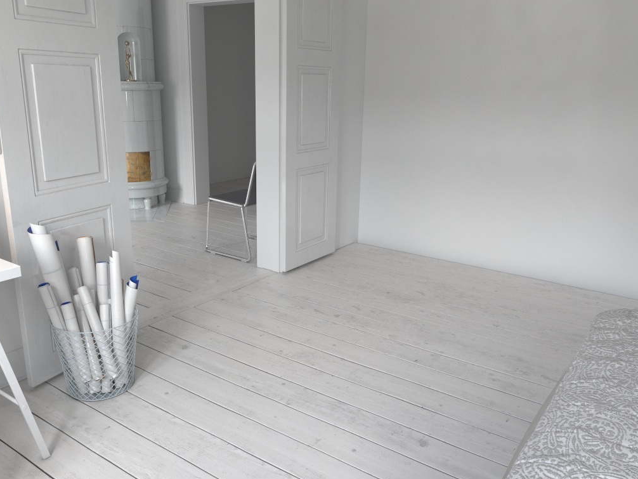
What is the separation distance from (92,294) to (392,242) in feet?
9.41

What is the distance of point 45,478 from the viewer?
6.61 feet

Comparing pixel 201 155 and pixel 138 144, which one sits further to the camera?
pixel 201 155

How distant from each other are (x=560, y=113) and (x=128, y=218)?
295 cm

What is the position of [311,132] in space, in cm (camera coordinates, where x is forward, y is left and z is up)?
(412, 6, 79)

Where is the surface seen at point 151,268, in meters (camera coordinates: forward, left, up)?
(4.26, 1.27, -0.22)

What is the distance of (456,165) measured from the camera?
4.42 m

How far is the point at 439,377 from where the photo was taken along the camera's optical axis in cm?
276

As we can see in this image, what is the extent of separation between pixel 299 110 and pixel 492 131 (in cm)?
146

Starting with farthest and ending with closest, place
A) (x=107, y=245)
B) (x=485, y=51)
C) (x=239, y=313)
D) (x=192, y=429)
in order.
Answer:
(x=485, y=51), (x=239, y=313), (x=107, y=245), (x=192, y=429)

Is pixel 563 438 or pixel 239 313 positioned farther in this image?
pixel 239 313

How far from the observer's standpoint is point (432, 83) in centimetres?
439

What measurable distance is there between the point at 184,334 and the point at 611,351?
7.21 ft

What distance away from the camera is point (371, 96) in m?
4.71

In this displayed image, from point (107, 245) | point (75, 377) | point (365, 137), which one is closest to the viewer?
point (75, 377)

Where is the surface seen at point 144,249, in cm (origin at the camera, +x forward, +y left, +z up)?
(472, 146, -8)

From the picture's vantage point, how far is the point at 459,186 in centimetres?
444

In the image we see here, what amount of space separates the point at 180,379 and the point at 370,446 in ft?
3.27

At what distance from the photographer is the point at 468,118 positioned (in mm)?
4283

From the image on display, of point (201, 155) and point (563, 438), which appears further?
point (201, 155)

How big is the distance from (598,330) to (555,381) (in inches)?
34.5

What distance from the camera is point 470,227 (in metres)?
4.46

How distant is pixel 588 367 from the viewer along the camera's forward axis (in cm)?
169
